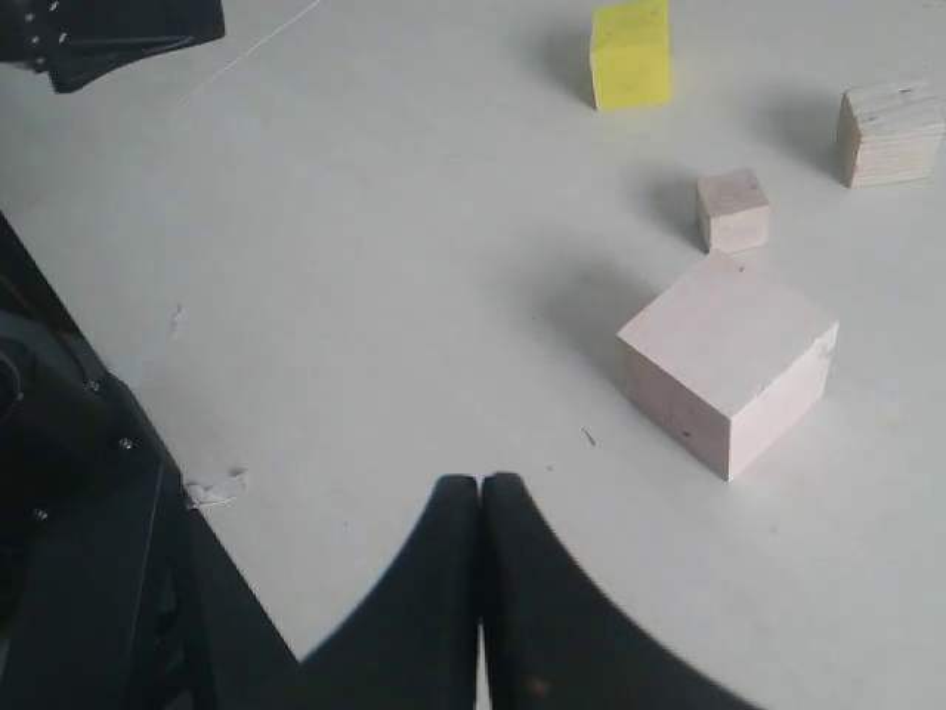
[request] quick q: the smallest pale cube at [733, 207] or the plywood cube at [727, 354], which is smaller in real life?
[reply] smallest pale cube
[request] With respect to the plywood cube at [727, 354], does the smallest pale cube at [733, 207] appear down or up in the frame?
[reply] up
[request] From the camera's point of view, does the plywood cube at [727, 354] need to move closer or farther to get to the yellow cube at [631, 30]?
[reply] farther
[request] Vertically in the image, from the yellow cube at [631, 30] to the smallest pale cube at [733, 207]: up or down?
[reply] down
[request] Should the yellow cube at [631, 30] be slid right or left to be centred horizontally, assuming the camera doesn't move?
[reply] left
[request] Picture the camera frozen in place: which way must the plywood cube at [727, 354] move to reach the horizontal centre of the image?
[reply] left
